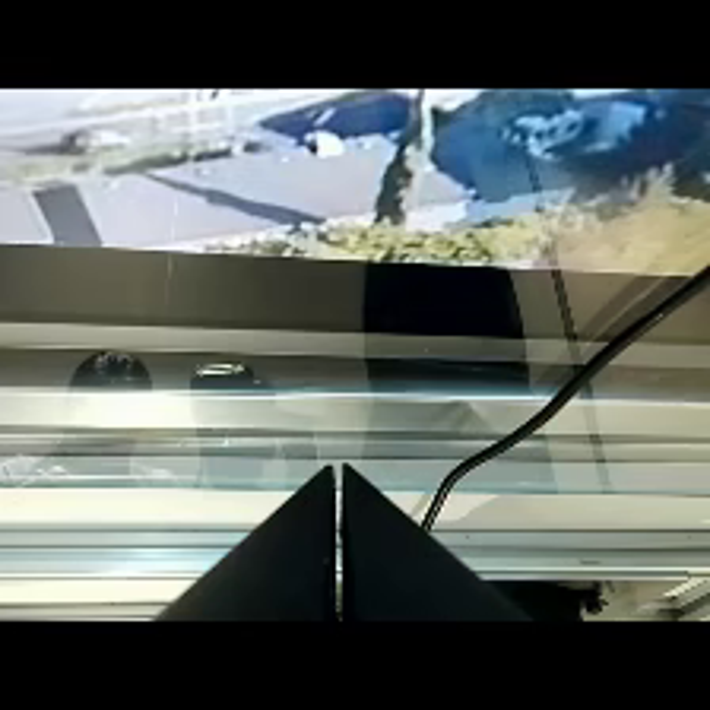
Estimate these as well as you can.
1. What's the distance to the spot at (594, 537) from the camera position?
About 21.4 inches.
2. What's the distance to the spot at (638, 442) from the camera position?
About 20.1 inches.
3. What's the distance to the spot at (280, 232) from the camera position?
About 9.8 inches.
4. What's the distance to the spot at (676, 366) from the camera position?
About 19.7 inches.
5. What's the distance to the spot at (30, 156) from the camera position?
About 8.3 inches.
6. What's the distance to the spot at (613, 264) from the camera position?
About 10.8 inches.
